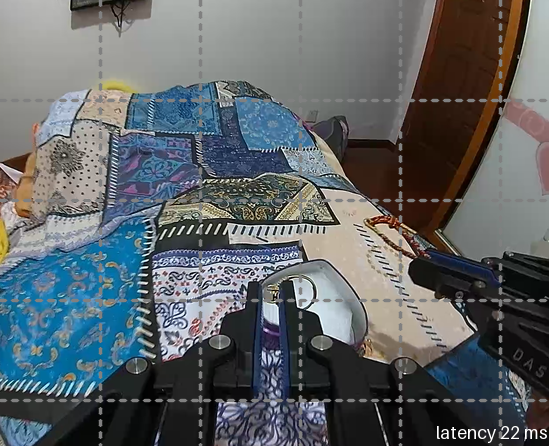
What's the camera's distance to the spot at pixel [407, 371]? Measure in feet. 0.2 feet
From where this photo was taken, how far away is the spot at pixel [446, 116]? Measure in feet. 5.0 feet
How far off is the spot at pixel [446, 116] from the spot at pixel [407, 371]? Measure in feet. 6.7 feet
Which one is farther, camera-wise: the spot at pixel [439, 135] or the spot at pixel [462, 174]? The spot at pixel [439, 135]
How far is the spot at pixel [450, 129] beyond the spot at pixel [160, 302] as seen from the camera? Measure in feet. 4.3 feet
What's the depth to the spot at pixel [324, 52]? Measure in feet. 4.7 feet
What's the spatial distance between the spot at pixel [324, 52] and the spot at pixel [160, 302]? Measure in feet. 5.6 feet
